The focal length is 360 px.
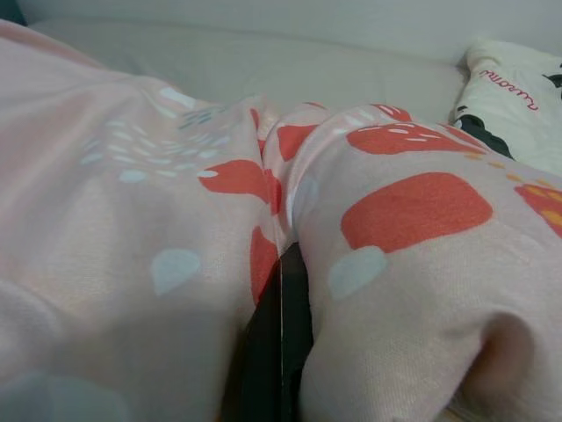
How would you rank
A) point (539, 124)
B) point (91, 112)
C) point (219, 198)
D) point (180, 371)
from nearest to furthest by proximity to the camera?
point (180, 371), point (219, 198), point (91, 112), point (539, 124)

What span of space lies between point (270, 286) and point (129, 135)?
0.093 metres

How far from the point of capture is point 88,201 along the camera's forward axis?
0.308 feet

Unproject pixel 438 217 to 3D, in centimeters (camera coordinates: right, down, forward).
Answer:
(2.9, 0.2, 6.7)

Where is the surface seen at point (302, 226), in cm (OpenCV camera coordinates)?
(0.5, 0.5, 9.5)

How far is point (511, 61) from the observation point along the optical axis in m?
0.790

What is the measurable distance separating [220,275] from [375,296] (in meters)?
0.032

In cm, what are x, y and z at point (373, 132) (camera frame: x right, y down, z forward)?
(2.9, -2.3, 11.2)

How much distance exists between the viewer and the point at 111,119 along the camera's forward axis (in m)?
0.145

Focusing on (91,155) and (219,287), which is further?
(91,155)

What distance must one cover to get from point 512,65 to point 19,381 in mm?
969

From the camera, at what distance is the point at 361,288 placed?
0.064m

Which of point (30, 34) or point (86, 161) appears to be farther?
point (30, 34)

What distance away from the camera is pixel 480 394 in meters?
0.059

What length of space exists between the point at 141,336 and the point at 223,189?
0.141 ft

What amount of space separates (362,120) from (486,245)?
0.257 feet

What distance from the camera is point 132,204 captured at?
0.095 m

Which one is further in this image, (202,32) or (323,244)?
(202,32)

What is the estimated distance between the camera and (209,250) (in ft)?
0.262

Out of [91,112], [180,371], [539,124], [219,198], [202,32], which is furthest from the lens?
[202,32]

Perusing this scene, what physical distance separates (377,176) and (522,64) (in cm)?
91.9

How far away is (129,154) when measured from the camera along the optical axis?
12.5cm

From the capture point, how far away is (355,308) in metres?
0.063
